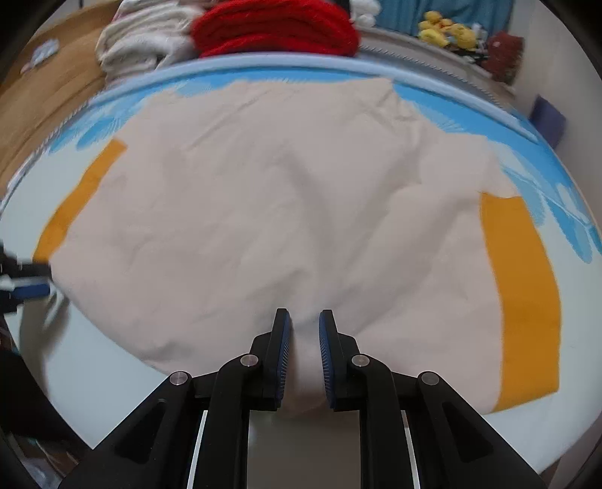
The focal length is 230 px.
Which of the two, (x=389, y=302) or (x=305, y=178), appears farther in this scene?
(x=305, y=178)

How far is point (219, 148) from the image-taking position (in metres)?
0.19

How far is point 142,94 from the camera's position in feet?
1.53

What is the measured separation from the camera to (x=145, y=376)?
0.12m

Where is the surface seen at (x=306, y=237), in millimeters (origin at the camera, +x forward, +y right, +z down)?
(144, 3, -11)

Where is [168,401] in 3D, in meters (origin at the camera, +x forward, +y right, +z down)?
(0.052, -0.041, 0.045)

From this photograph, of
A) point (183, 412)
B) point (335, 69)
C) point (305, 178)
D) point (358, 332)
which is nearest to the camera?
point (183, 412)

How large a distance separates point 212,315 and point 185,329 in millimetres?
21

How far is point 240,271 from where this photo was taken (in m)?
0.14

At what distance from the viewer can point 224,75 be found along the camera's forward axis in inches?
18.89

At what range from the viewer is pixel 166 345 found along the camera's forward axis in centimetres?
12.0

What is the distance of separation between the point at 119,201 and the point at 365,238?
22.9cm

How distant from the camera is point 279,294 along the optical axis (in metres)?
0.13

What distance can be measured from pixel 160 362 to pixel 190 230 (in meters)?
0.09

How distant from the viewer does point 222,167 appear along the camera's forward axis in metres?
0.18

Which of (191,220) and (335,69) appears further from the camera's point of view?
(335,69)

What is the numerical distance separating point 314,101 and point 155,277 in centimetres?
22.6

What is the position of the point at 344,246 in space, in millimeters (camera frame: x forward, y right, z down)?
(139, 26, -6)

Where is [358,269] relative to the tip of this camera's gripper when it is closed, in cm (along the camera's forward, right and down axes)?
(0.2, 3.1, -2.8)

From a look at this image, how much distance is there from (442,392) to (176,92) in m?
0.70

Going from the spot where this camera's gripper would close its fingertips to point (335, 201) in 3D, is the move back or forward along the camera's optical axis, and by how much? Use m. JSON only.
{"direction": "forward", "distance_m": 0.023}

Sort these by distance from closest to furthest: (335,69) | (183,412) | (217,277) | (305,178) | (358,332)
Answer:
1. (183,412)
2. (358,332)
3. (217,277)
4. (305,178)
5. (335,69)

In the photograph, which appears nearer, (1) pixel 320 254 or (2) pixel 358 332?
(2) pixel 358 332

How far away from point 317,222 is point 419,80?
2.397 feet

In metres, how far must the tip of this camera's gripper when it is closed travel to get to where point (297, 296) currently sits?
0.01

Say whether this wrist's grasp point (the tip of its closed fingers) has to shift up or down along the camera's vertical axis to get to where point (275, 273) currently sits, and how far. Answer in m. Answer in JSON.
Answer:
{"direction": "up", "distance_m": 0.026}

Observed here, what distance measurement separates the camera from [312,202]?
0.506ft
